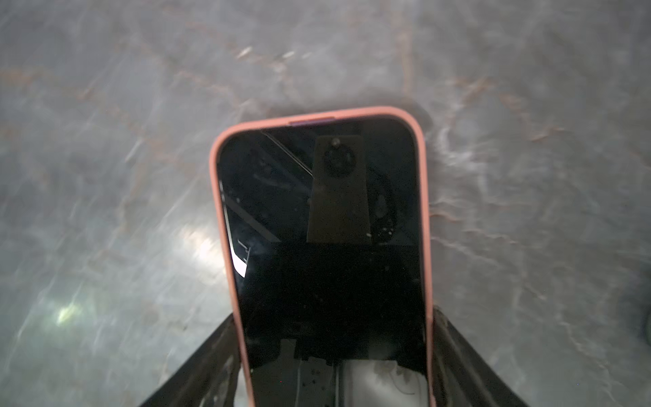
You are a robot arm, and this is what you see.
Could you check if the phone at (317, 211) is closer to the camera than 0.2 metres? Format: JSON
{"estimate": true}
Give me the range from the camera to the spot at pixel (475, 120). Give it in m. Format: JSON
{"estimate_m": 0.087}
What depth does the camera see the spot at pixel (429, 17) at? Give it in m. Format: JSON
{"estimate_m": 0.083}
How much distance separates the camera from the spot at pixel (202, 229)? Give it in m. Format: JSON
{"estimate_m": 0.092}
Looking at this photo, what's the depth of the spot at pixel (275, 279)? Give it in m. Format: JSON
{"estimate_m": 0.086}
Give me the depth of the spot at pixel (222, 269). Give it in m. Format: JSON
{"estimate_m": 0.094}
